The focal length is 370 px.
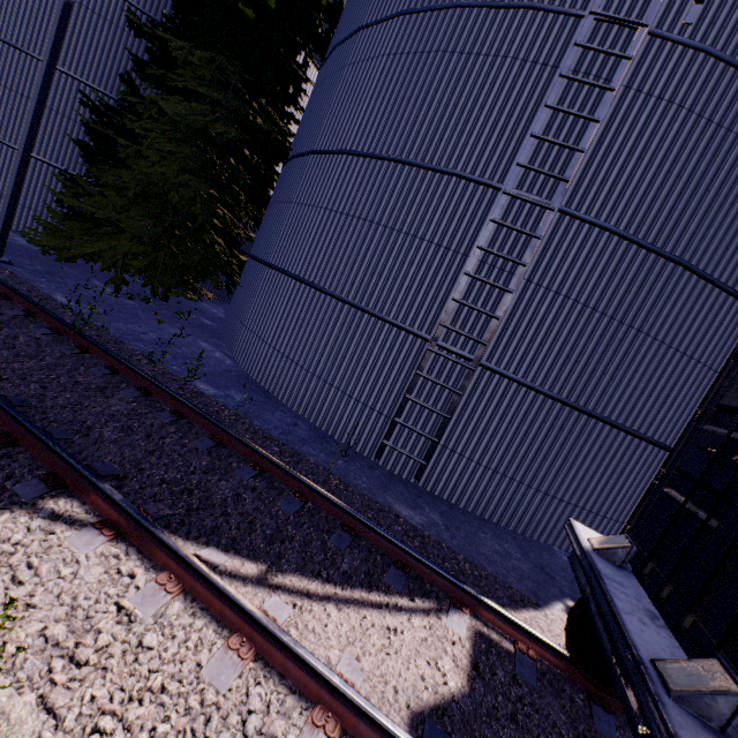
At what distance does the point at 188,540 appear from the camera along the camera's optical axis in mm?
3516

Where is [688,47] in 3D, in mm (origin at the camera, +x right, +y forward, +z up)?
(5332, 6148, 5351)

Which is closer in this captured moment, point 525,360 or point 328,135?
point 525,360

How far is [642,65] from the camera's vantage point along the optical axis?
20.6 ft

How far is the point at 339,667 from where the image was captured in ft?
9.64

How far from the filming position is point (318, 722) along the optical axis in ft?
8.10

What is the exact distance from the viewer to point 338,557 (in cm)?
422

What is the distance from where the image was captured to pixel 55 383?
200 inches

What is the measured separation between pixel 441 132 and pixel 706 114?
14.6 ft

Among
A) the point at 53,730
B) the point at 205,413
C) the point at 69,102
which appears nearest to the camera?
the point at 53,730

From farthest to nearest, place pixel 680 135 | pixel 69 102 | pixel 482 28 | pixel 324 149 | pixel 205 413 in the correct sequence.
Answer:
1. pixel 69 102
2. pixel 324 149
3. pixel 482 28
4. pixel 680 135
5. pixel 205 413

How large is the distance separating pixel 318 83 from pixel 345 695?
44.7ft

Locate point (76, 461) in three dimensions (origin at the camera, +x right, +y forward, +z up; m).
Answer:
(-2.80, 3.53, -0.89)

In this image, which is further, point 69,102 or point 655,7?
point 69,102

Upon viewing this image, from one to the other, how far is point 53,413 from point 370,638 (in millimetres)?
4396

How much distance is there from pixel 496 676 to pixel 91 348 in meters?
7.44

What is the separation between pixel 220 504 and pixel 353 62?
10.4m

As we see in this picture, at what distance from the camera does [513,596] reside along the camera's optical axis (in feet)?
16.8

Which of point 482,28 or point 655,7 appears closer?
point 655,7

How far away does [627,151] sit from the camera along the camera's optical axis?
6430 mm

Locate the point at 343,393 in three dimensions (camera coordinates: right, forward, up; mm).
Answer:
(-564, 8016, -539)

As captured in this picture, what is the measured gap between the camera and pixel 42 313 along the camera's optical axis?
683 cm

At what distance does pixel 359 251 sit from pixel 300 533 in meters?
5.84
